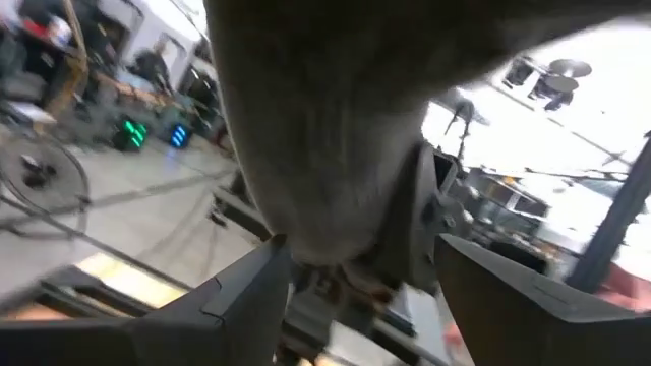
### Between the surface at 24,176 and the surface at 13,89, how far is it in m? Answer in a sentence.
A straight line from the surface at 13,89 to the surface at 24,176 would be 2.61 metres long.

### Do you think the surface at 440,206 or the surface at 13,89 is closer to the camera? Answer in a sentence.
Of the surface at 440,206 and the surface at 13,89, the one in front from the camera's view is the surface at 440,206.

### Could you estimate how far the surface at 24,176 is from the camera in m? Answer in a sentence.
In camera coordinates, the surface at 24,176 has a depth of 2.00 metres.

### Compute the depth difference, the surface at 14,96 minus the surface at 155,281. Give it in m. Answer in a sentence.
Compared with the surface at 155,281, the surface at 14,96 is farther from the lens by 3.07 metres.

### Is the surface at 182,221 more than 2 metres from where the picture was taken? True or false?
True

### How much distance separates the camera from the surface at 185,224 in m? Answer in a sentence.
From where the picture was taken, the surface at 185,224 is about 3.26 metres away.

